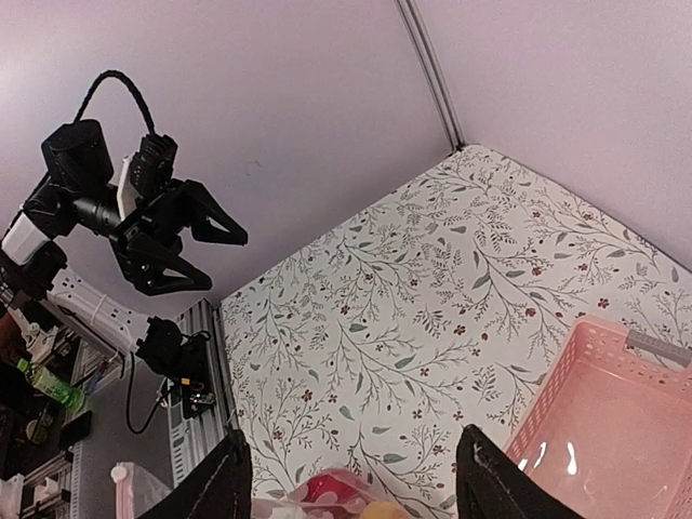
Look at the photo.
(1) Could you tell me the side and height adjustment to line the gripper up with the pink lattice basket @ column 601, row 438?
Solution: Right: 0.284 m, down: 0.229 m
(2) So how far away from us is the pink lattice basket @ column 601, row 438 in this picture?
Solution: Around 0.311 m
